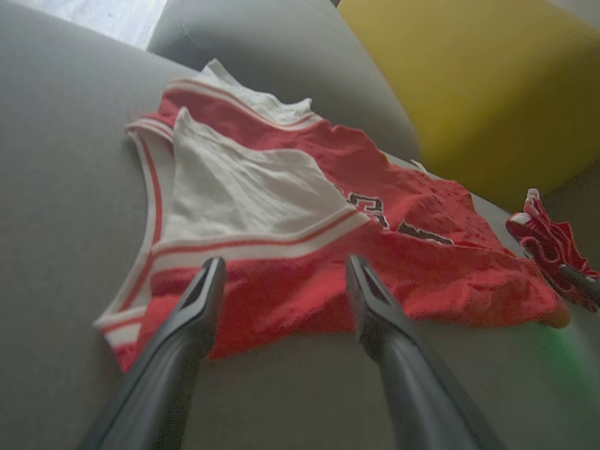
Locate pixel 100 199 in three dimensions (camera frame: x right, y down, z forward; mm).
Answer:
(-109, -14, 161)

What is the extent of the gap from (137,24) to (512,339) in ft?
4.65

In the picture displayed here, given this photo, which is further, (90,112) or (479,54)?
(479,54)

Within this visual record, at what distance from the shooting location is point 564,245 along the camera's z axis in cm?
41.6

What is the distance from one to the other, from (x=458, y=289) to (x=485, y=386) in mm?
75

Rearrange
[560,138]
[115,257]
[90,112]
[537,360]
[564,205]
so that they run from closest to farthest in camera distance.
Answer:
[115,257] → [90,112] → [537,360] → [560,138] → [564,205]

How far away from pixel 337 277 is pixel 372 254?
0.04 meters

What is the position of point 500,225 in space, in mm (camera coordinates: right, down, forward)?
(305, 2, 475)

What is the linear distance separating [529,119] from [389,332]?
0.72 metres

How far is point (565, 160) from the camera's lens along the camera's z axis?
67.1 centimetres

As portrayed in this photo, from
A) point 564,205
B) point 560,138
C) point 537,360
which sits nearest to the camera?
point 537,360

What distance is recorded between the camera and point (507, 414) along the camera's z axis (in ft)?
0.74

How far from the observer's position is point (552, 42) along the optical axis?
57.1 cm

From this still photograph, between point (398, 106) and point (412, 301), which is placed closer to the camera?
point (412, 301)

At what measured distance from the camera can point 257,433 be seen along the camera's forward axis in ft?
0.44

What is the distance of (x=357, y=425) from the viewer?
0.16m

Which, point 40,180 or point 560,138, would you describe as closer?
point 40,180

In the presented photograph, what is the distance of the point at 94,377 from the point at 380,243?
19.0cm

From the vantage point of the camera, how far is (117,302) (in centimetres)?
13.4

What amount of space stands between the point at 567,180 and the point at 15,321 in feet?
3.16

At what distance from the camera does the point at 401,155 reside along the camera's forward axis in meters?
0.66

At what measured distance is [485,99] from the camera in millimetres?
645

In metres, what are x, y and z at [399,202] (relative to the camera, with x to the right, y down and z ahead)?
(0.101, -0.023, 0.318)
